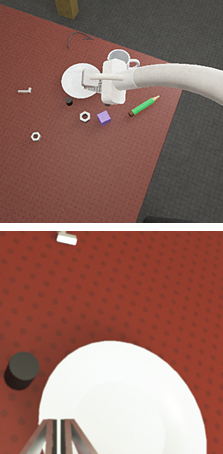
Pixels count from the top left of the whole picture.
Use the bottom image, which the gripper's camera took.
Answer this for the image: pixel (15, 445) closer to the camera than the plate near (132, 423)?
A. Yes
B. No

A. Yes

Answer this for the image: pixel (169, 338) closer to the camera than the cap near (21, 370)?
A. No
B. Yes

A. No

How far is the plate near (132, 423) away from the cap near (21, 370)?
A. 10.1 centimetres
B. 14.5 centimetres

A. 10.1 centimetres

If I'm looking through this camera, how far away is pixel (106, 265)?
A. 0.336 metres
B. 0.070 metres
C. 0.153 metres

A. 0.336 metres

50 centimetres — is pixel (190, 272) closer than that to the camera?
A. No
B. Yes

B. Yes

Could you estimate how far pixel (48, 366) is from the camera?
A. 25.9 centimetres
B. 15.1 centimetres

A. 25.9 centimetres

